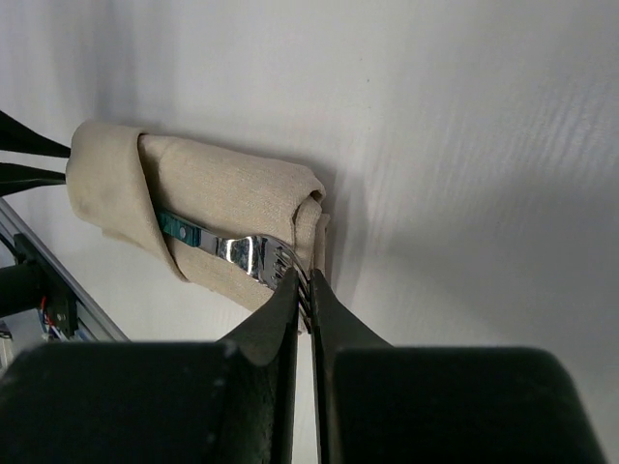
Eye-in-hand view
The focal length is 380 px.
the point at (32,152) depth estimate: 28.0 cm
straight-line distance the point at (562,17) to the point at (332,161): 9.7 cm
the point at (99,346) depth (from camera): 3.5 cm
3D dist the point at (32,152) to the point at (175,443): 33.2 cm
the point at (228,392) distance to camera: 3.4 cm
